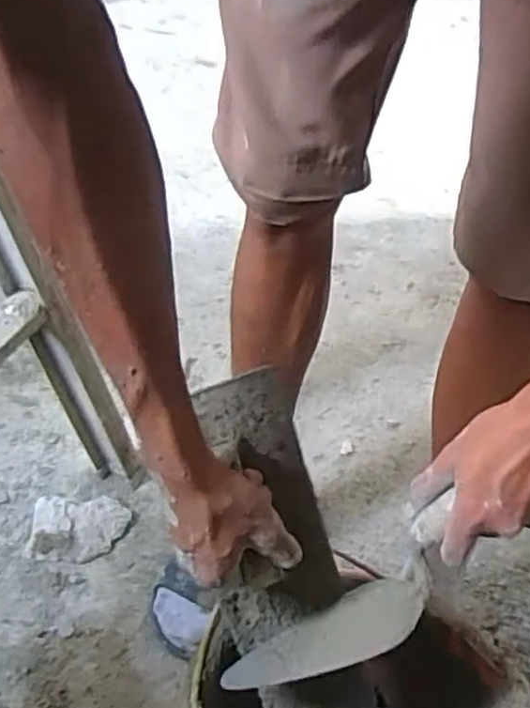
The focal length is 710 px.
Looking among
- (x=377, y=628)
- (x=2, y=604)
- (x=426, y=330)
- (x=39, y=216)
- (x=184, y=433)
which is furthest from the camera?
(x=426, y=330)

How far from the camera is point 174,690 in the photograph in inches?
28.68

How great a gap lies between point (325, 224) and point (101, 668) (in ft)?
1.741

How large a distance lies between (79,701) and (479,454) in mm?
531

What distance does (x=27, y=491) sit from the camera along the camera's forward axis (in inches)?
37.42

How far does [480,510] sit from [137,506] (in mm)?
585

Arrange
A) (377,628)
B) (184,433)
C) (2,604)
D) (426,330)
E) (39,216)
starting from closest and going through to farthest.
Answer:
(39,216), (184,433), (377,628), (2,604), (426,330)

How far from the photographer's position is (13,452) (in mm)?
1004

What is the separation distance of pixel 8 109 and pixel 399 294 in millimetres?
1044

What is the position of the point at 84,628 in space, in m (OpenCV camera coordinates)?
(-0.209, 0.319, 0.792)

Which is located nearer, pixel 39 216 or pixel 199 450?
pixel 39 216

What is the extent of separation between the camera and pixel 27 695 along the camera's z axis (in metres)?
0.729

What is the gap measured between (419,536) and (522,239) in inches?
8.85

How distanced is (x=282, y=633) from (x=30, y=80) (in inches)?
15.83

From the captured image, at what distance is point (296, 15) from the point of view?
54.0 centimetres

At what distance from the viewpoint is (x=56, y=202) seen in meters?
0.377

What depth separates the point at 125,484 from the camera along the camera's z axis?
95.9 centimetres

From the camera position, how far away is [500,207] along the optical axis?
529 millimetres

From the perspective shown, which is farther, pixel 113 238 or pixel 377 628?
pixel 377 628

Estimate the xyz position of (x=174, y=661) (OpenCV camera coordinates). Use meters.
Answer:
(-0.101, 0.343, 0.754)

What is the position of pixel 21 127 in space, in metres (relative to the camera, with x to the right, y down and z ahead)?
(-0.118, -0.108, 0.363)

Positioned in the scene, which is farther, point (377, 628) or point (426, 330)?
point (426, 330)

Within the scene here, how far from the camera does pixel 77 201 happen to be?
37.9 centimetres
